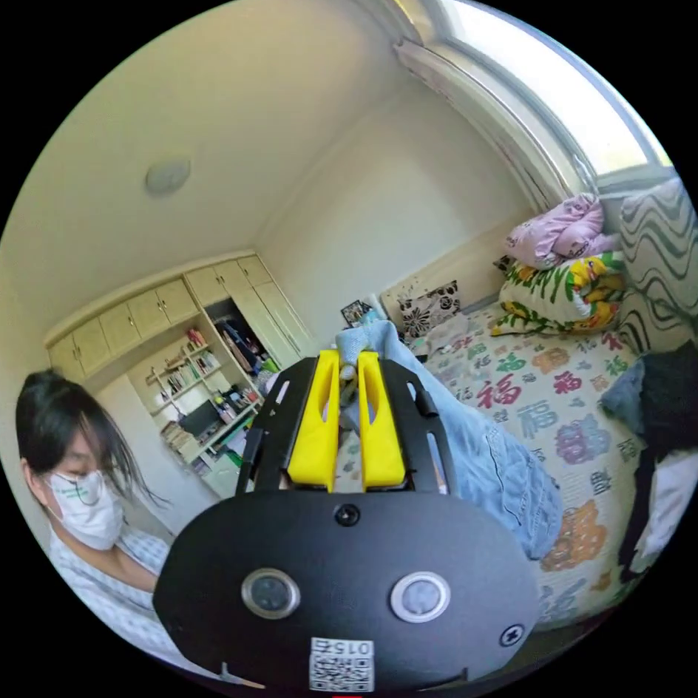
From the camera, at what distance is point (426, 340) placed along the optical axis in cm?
177.1

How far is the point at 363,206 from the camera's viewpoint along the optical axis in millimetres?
2168

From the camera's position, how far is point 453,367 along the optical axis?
1245 millimetres

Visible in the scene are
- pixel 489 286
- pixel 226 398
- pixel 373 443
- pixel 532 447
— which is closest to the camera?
pixel 373 443

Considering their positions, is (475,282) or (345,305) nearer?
(475,282)

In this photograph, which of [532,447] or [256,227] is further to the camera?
[256,227]

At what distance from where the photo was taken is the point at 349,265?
8.446 ft

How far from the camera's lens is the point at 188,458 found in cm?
157.3

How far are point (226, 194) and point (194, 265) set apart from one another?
3.692 feet

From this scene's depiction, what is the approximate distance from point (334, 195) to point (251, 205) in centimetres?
110.8

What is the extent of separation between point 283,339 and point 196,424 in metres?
1.65

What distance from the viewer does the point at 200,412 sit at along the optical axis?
85.00 inches

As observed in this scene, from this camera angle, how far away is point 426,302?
1.94 m

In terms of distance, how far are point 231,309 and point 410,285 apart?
8.083 feet

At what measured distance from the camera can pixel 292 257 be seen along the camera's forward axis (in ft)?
9.67

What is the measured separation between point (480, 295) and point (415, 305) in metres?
0.68

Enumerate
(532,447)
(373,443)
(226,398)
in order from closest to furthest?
(373,443) → (532,447) → (226,398)

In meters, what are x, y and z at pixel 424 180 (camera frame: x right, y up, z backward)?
(0.783, 1.792, -1.728)

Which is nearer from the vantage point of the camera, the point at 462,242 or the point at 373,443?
the point at 373,443

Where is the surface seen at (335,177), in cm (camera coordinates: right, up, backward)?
(-18.3, 215.5, -214.1)

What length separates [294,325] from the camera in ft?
10.55

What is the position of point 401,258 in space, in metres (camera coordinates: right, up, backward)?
(0.595, 1.030, -2.219)

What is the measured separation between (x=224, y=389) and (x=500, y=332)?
3179 millimetres
